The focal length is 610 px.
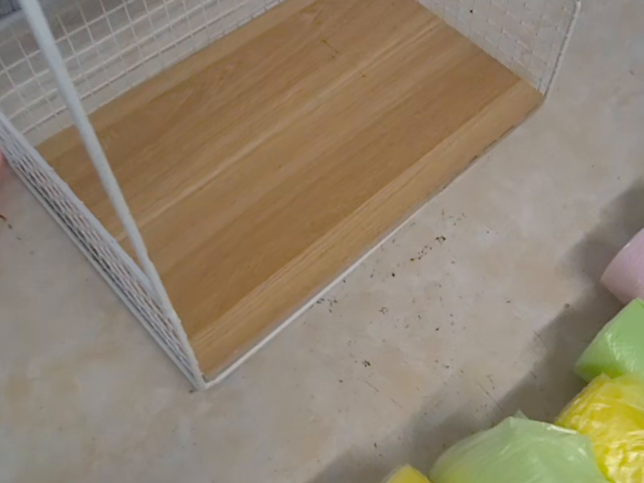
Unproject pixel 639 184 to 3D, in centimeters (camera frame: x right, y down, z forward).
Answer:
(21.1, -3.3, 40.0)

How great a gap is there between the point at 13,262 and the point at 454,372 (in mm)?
260

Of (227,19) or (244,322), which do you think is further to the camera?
(227,19)

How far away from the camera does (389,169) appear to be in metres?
0.393

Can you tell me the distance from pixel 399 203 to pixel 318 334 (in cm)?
9.3

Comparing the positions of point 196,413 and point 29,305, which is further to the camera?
point 29,305

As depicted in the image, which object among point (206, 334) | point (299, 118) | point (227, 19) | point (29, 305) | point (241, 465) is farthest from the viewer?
point (227, 19)

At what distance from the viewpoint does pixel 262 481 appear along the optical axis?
29.9 cm

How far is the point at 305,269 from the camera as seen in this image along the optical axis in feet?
1.158

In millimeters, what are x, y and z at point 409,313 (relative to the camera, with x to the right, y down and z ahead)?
(52, 41, 349)

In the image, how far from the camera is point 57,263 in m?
0.367

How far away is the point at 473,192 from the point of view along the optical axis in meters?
0.395

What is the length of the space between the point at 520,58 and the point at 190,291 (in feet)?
0.877

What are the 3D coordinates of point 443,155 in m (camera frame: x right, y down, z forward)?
(0.080, -0.049, 0.399)

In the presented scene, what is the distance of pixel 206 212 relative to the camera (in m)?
0.376

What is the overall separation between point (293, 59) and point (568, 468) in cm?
31.2

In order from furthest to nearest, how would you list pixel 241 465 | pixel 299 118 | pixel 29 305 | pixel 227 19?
1. pixel 227 19
2. pixel 299 118
3. pixel 29 305
4. pixel 241 465

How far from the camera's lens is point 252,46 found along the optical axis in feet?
1.484

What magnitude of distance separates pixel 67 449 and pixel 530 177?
12.31 inches

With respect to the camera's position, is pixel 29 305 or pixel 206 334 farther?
pixel 29 305

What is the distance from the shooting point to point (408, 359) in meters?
0.334

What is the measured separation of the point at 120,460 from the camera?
0.306 meters

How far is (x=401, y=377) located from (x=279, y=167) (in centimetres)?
14.6
